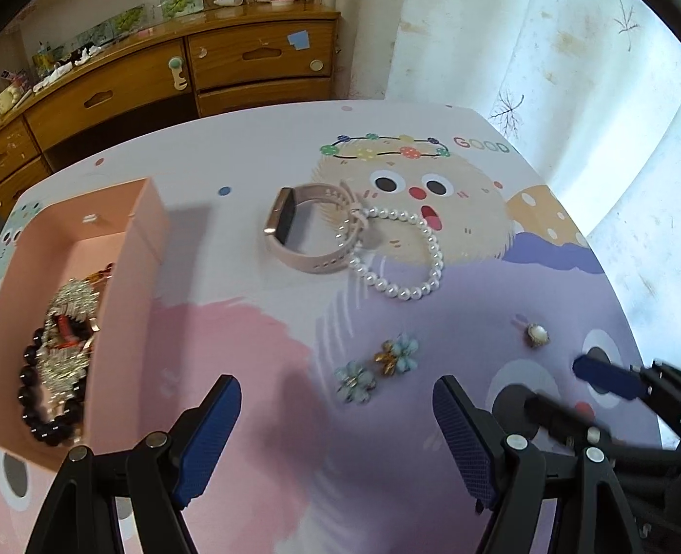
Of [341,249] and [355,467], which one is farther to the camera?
[341,249]

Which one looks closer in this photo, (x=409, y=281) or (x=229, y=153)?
(x=409, y=281)

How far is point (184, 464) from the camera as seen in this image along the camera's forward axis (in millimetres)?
59

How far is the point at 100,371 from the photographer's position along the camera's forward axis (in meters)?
0.096

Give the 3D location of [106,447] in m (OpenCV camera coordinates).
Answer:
(-0.103, 0.072, 0.085)

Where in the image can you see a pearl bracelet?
(398, 253)

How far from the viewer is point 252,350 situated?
0.153 meters

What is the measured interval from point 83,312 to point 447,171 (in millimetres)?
302

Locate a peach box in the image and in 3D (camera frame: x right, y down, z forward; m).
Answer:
(138, 243), at (-0.115, -0.021, 0.142)

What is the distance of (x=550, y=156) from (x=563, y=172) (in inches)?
0.97

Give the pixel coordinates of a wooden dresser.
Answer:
(164, 82)

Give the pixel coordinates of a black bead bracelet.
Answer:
[38, 404]

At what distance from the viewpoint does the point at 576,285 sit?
20.2 centimetres

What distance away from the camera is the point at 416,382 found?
151 millimetres

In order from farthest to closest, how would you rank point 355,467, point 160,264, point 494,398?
point 160,264
point 494,398
point 355,467

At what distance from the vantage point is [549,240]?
226mm

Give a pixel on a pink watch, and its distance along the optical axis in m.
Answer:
[308, 229], 0.200 m

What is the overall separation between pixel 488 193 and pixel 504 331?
0.138 m

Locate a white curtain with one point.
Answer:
(555,68)

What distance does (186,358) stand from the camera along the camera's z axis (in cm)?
14.6

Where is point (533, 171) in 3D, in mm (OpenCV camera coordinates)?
(227, -129, 287)

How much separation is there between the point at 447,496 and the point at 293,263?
0.519ft

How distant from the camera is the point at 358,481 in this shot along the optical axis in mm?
121
